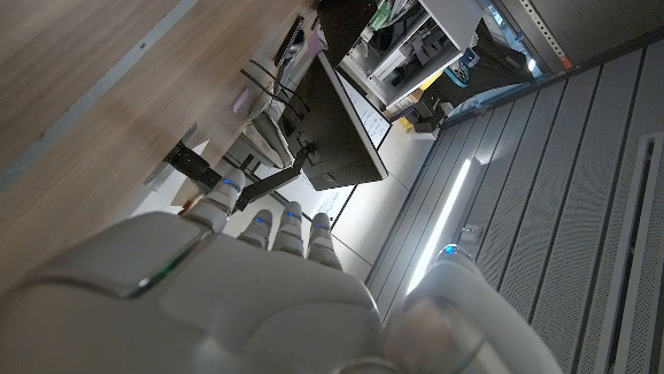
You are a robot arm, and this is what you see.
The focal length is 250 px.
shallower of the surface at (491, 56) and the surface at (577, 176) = surface at (577, 176)
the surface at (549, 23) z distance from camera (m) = 1.7
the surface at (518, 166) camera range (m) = 1.8
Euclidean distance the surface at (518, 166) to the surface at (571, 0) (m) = 1.0
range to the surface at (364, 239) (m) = 2.5
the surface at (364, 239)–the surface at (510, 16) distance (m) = 2.0
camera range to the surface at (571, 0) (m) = 1.6
